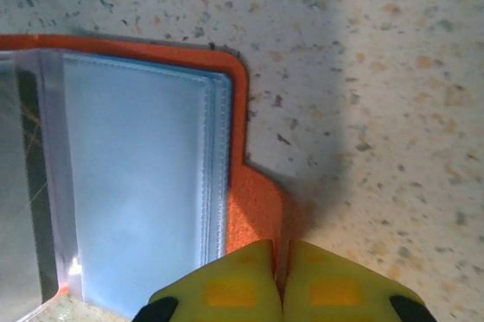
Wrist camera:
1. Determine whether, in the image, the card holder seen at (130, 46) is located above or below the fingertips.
Above.
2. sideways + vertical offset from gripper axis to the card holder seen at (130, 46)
Left: 4.7 centimetres; up: 5.1 centimetres.
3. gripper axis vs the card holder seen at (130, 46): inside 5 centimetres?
Nope.
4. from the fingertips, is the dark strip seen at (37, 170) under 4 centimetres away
Nope.
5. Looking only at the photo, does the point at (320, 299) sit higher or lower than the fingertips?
Lower.
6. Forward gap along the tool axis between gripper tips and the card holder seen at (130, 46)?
3.8 centimetres.
